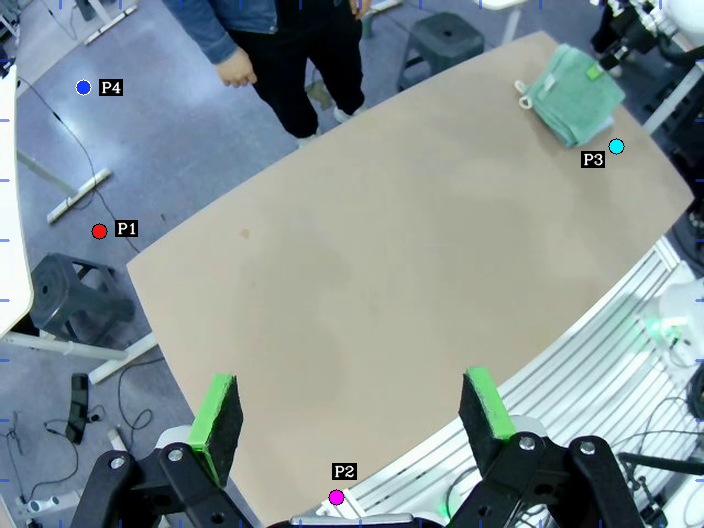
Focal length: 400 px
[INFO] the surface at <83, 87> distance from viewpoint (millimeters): 2089
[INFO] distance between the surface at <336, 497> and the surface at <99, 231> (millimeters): 1779
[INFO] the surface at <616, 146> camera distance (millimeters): 754
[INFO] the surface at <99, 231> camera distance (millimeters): 1784
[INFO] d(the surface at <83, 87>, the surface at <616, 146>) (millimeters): 2948
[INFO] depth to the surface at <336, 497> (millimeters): 733
